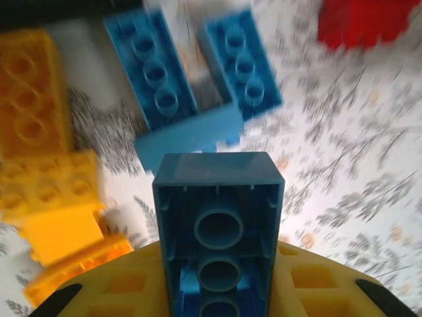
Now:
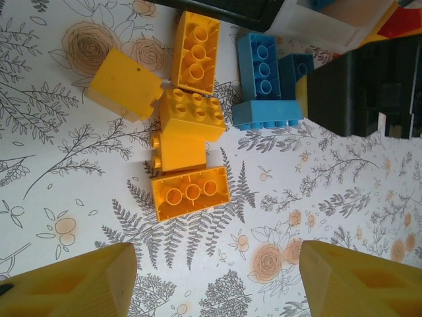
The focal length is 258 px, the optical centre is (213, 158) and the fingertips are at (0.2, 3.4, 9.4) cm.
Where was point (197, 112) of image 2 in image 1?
[42, 197]
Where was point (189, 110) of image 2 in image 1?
[32, 196]
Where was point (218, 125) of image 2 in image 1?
[85, 201]
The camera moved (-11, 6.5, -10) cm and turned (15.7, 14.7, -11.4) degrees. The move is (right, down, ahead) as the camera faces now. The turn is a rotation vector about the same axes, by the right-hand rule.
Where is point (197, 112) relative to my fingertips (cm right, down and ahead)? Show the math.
In image 1: (42, 197)
Lens distortion: small
Corrected for the turn = (42, 197) rotated by (-15.7, -14.7, 11.4) degrees = (-111, 239)
Parallax in x = -111 - 197 = -308 px
Pixels from centre = -111 - 213 = -324 px
Depth = (focal length * move right - pixels from centre * move ahead) / parallax = (258 * (-11) - (-324) * (-10)) / (-308) = (-2838 - 3240) / (-308) = -6078 / (-308) = 19.7 cm
Right of the camera = (x - centre x) * depth / focal length = (197 - 213) * 19.7 / 258 = -1.2 cm
Down from the camera = (y - centre y) * depth / focal length = (112 - 158) * 19.7 / 258 = -3.5 cm
From the fingertips = (right, down, depth) - fingertips = (-1.2, -3.5, 19.7) - (0.2, 3.4, 9.4) = (-1.4, -6.9, 10.3) cm
Between the fingers? no
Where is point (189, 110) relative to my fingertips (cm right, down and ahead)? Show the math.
In image 1: (32, 196)
Lens distortion: small
Corrected for the turn = (32, 196) rotated by (-15.7, -14.7, 11.4) degrees = (-127, 236)
Parallax in x = -127 - 189 = -316 px
Pixels from centre = -127 - 213 = -340 px
Depth = (focal length * move right - pixels from centre * move ahead) / parallax = (258 * (-11) - (-340) * (-10)) / (-316) = (-2838 - 3400) / (-316) = -6238 / (-316) = 19.7 cm
Right of the camera = (x - centre x) * depth / focal length = (189 - 213) * 19.7 / 258 = -1.8 cm
Down from the camera = (y - centre y) * depth / focal length = (110 - 158) * 19.7 / 258 = -3.7 cm
From the fingertips = (right, down, depth) - fingertips = (-1.8, -3.7, 19.7) - (0.2, 3.4, 9.4) = (-2.0, -7.1, 10.3) cm
Between the fingers? no
